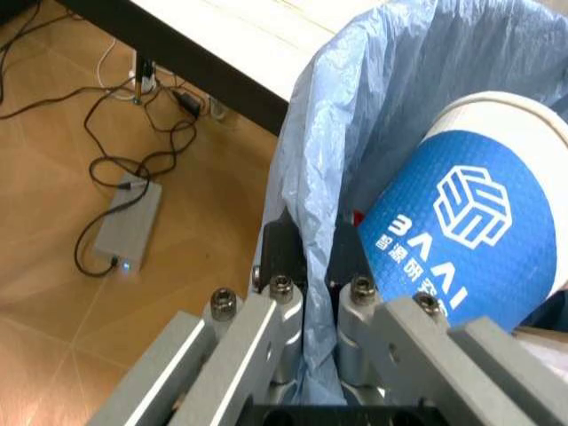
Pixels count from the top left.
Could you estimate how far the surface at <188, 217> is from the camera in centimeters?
The depth of the surface at <188, 217> is 108.7 centimeters.

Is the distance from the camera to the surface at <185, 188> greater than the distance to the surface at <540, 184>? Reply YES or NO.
YES

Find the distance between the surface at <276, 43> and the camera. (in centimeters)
From the viewpoint of this photo, the surface at <276, 43> is 30.8 centimeters away.

